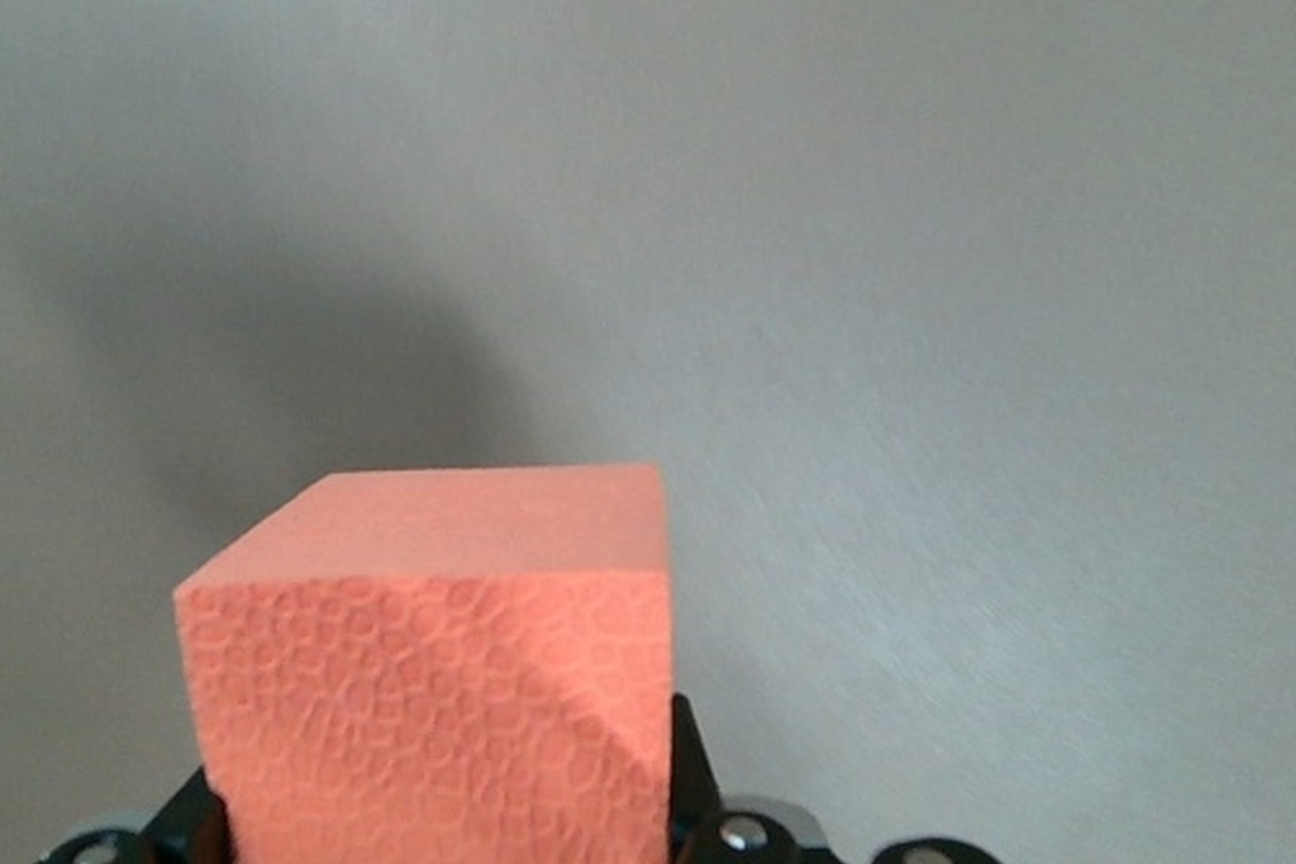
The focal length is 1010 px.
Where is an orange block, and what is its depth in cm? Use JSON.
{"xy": [428, 658], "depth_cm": 11.5}
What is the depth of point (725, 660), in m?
0.263
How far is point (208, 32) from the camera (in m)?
0.269
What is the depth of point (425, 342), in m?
0.267
